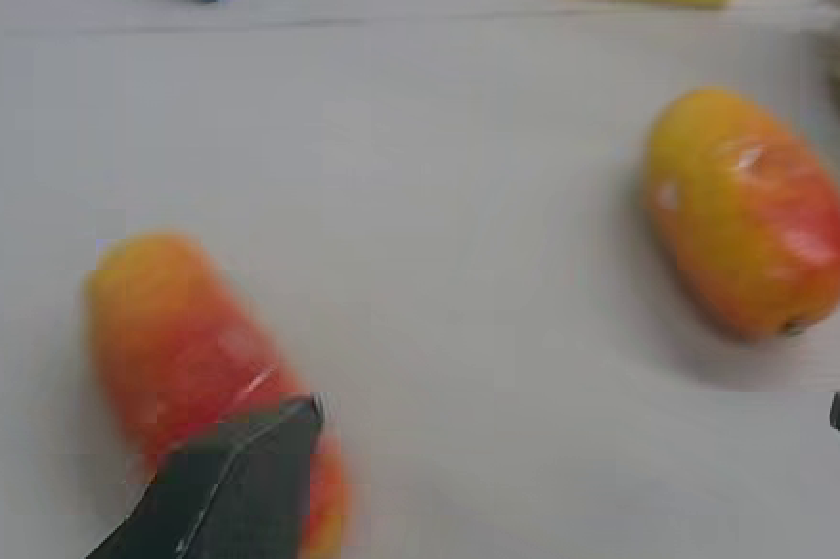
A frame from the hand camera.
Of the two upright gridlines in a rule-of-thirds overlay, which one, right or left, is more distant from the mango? left
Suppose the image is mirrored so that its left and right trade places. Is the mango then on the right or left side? left
